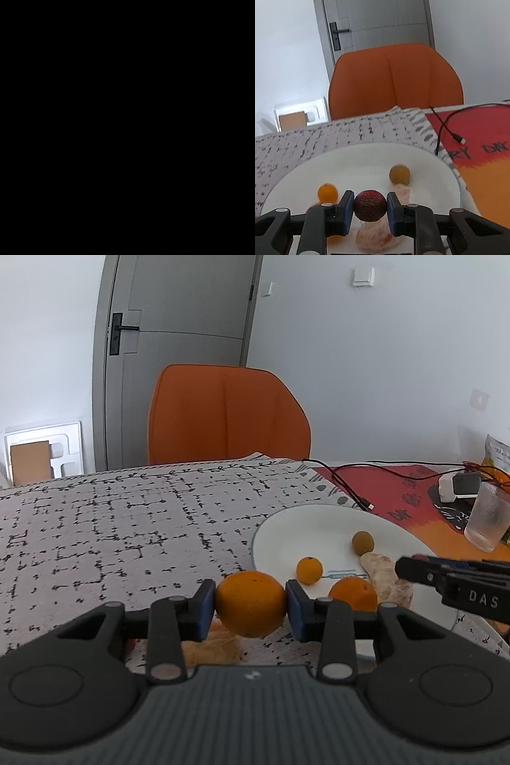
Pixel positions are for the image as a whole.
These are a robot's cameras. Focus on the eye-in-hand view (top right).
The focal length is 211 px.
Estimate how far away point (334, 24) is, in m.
1.43
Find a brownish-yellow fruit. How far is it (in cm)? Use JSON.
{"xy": [399, 174], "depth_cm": 24.3}
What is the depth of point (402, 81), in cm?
75.5
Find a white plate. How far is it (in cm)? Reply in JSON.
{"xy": [365, 160], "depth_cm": 28.4}
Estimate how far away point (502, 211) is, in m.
0.20
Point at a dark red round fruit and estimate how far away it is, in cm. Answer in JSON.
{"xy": [370, 205], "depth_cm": 11.8}
